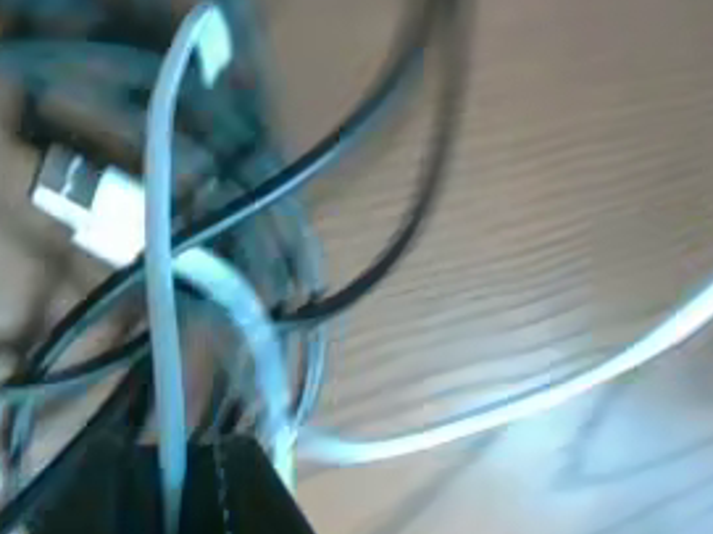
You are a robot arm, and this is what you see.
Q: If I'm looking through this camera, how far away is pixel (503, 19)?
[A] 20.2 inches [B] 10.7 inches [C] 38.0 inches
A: B
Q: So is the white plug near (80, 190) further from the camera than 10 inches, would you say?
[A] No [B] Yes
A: A
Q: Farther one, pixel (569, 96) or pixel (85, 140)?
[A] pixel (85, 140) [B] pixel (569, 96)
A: B
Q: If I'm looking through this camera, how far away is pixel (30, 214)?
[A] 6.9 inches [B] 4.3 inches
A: A
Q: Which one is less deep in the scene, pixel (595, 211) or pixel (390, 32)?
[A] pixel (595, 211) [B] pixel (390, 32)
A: B
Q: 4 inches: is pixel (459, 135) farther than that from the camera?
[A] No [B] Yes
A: B
